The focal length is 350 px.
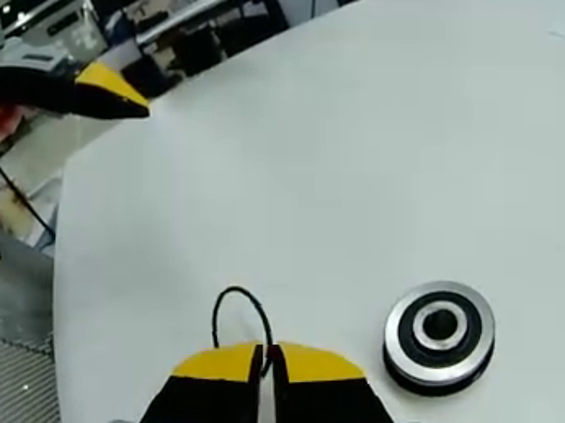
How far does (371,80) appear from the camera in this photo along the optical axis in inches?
12.12

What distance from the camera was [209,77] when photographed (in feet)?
1.617

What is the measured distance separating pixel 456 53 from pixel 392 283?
0.915 feet

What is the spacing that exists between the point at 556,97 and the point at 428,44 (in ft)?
0.580

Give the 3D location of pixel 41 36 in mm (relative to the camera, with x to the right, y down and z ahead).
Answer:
(-3256, -2257, 3359)

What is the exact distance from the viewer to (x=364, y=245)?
6.84 inches

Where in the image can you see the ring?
(242, 317)

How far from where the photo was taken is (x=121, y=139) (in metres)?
0.425

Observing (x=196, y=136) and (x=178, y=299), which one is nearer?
(x=178, y=299)

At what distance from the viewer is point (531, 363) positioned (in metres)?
0.099

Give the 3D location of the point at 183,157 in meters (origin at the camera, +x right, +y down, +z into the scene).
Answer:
(-0.094, -0.050, 0.316)

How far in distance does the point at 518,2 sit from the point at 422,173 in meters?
0.456

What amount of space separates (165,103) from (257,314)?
0.406 meters

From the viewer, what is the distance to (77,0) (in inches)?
131.57

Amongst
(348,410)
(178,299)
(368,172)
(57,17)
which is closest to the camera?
(348,410)

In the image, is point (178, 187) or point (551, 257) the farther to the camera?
point (178, 187)

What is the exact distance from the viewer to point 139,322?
0.593ft

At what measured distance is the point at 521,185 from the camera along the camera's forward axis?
161 mm
